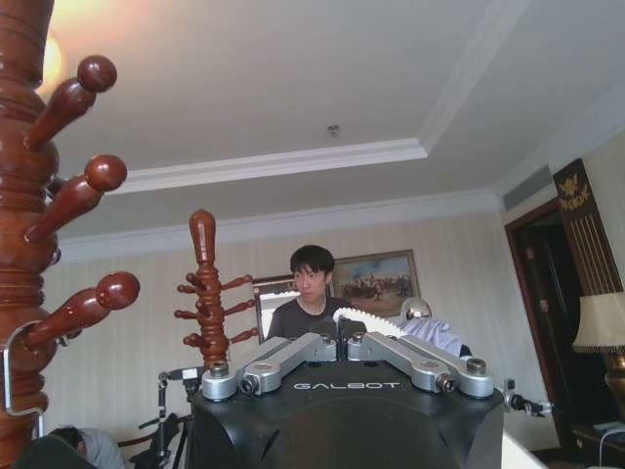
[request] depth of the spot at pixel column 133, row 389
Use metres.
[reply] Roughly 3.393 metres.
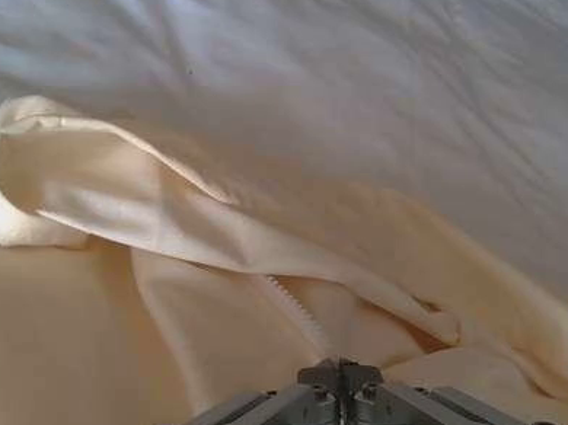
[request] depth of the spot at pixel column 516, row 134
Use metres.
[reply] Roughly 0.548 metres.
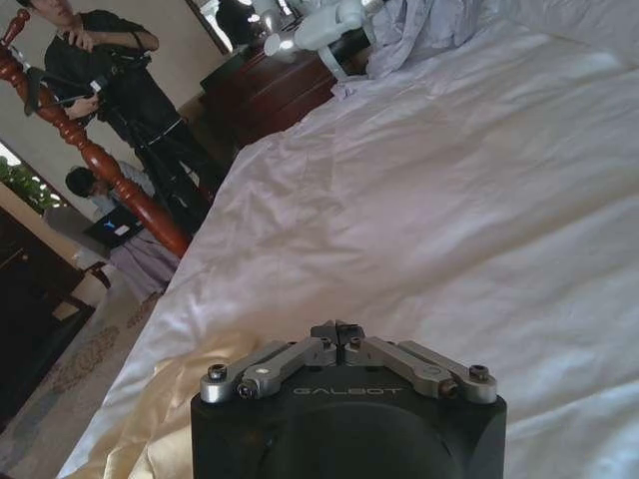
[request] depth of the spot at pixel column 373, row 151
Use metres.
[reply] Roughly 0.895 metres.
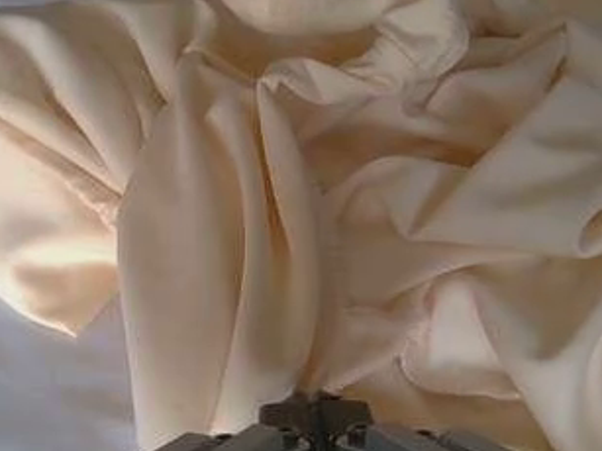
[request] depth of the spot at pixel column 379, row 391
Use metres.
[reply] Roughly 0.249 metres.
